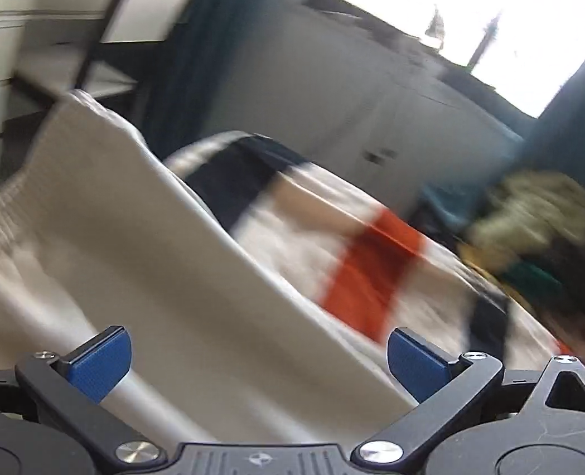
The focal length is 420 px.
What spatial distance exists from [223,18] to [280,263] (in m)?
1.410

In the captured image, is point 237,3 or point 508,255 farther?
point 237,3

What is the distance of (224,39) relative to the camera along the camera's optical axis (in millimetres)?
1495

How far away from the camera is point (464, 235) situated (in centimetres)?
126.6

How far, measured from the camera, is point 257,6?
4.778ft

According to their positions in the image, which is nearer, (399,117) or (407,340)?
(407,340)

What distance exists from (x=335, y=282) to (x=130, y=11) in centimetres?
98.4

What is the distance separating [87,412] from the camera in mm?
67

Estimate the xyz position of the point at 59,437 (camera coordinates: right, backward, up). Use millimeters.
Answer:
(-39, -56, -35)

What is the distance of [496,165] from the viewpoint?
144.9 centimetres

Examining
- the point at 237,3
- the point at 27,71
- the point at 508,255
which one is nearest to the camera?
the point at 27,71

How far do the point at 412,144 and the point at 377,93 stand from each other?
9.45 inches

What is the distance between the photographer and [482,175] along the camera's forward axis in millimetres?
1473

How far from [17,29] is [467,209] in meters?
1.483

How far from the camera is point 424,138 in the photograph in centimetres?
150.1

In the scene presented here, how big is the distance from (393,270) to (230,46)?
1362 millimetres

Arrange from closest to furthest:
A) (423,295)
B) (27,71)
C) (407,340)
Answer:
(407,340), (423,295), (27,71)

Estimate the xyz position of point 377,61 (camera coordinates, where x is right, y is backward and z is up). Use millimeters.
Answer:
(334, -1447, 668)

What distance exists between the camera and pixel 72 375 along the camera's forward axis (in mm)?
91

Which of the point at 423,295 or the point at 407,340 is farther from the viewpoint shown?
the point at 423,295

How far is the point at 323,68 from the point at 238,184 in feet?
4.088

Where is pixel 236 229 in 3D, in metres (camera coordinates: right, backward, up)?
(-0.051, -0.372, 0.007)

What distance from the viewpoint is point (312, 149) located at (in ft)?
5.356
